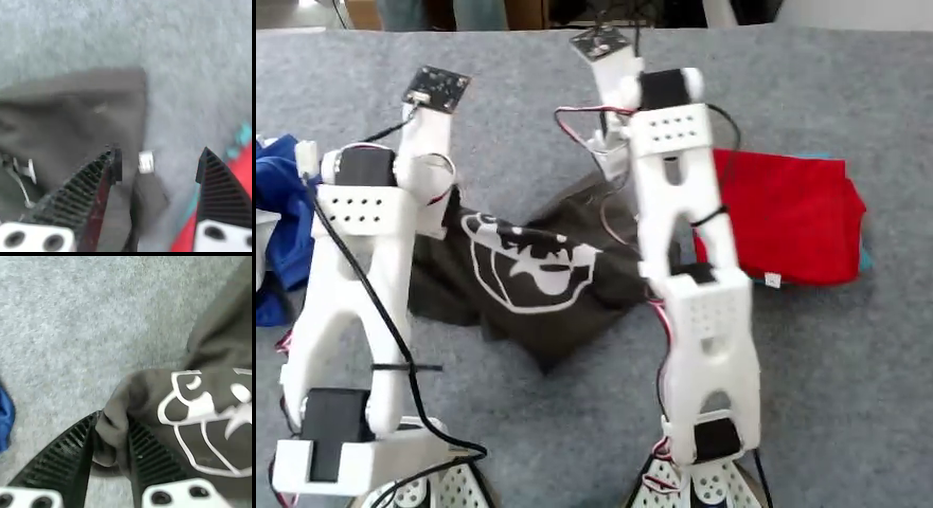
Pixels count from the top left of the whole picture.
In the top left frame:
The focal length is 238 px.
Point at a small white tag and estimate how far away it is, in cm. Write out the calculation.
Pixel: (146, 161)
Endpoints: (145, 151), (146, 174)
Apparent size = sqrt((146 - 145)**2 + (174 - 151)**2) = 23 px
Physical size ~ 2.1 cm
Distance = focal length * physical size / apparent size = 238 * 2.1 / 23 = 21.7 cm
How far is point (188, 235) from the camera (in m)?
0.191
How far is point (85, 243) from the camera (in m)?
0.082
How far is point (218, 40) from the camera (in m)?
0.187
